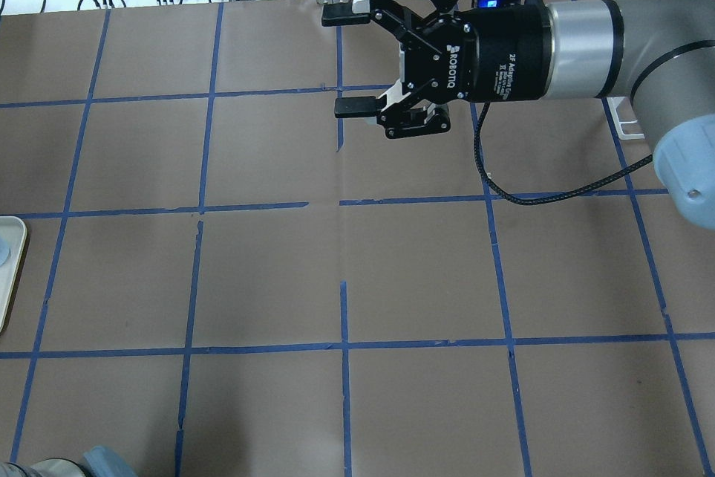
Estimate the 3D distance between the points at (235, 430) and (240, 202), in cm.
36.4
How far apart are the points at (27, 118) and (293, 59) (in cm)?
52.3
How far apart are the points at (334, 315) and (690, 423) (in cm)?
51.5
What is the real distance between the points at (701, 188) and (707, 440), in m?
0.59
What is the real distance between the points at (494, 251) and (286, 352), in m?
0.37
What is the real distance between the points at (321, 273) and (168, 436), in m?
0.32
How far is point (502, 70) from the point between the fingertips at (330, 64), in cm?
14.0
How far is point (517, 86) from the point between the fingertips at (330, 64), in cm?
15.3
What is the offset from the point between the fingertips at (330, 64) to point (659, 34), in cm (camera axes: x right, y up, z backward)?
23.6, 0.2, 6.8
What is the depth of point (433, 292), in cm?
80.7
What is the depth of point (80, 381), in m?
0.78
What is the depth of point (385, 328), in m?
0.80
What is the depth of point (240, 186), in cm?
90.7
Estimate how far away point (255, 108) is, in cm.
97.9
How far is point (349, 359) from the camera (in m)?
0.77
